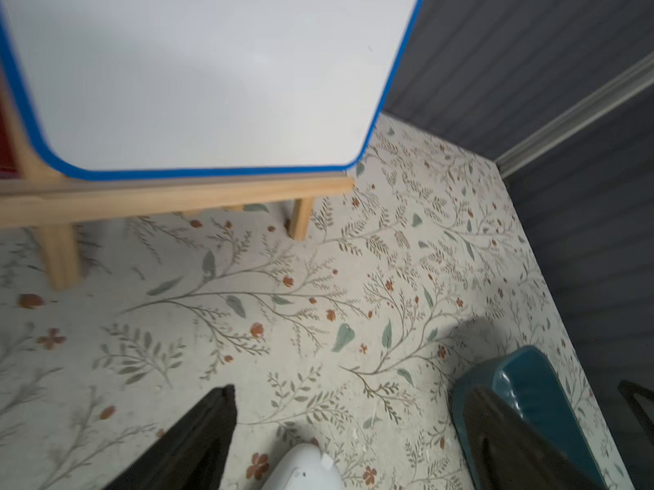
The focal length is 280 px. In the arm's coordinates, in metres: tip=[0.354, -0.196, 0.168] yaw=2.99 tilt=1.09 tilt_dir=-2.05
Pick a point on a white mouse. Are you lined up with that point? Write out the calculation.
White mouse: pixel (307, 470)
Where the gripper would land if lowered straight down: (239, 408)
Error right in the image ≈ 0.052 m
Error up in the image ≈ -0.038 m
Image right, in the arm's axes = (cos(yaw), sin(yaw)) = (cos(2.99), sin(2.99)) = (-0.989, 0.151)
Image up, in the arm's axes = (-sin(yaw), cos(yaw)) = (-0.151, -0.989)
Move = error right × image right + error up × image up = 0.052 × (-0.989, 0.151) + (-0.038) × (-0.151, -0.989) = (-0.046, 0.045) m
New position = tip + move = (0.354, -0.196) + (-0.046, 0.045) = (0.308, -0.151) m
Distance to move = √((-0.046)² + 0.045²) = 0.064 m
Lined up (within 0.02 m)? 0.064 ≥ 0.02, so no
